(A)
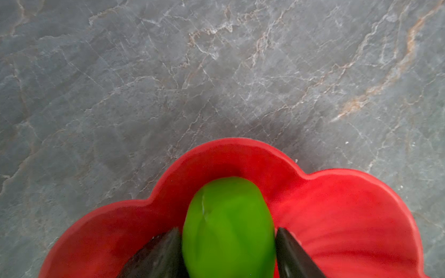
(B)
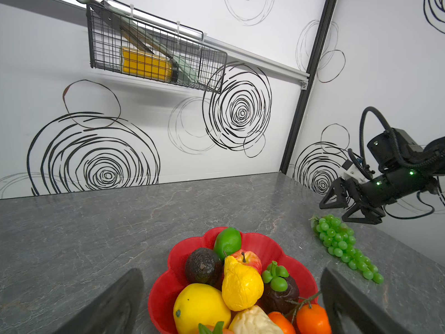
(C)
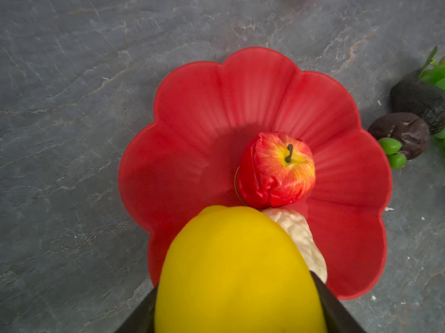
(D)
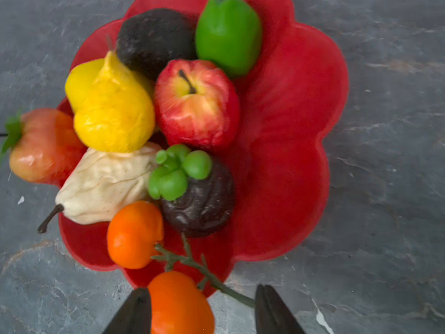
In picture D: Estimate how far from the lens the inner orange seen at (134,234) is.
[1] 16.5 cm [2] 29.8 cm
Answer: [1]
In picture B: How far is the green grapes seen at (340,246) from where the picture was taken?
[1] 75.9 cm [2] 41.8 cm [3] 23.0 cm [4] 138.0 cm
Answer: [2]
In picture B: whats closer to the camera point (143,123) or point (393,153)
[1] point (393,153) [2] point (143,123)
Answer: [1]
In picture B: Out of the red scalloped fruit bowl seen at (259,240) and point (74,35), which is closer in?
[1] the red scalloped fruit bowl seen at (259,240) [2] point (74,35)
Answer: [1]
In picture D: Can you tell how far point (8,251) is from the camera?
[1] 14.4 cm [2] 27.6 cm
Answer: [2]
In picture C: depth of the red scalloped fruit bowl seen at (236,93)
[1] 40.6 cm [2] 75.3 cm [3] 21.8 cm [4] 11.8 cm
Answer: [3]
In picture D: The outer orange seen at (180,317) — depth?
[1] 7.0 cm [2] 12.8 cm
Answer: [2]
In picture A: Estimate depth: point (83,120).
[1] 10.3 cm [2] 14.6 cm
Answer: [2]
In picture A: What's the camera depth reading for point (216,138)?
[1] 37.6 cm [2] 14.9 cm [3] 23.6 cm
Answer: [2]
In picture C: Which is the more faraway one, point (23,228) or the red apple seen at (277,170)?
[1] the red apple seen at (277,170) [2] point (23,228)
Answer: [2]
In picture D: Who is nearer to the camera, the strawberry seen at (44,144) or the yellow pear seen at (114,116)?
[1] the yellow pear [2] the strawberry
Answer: [1]
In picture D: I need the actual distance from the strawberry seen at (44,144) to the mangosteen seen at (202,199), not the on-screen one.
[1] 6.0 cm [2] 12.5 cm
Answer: [2]
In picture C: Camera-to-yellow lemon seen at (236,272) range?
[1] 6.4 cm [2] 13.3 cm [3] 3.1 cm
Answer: [1]
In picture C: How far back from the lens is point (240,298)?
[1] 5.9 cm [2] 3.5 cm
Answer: [1]
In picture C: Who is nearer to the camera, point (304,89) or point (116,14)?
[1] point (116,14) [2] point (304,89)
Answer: [2]
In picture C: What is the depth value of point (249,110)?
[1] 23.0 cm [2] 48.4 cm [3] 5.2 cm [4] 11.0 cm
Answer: [1]
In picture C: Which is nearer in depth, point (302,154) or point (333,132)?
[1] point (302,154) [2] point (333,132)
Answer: [1]
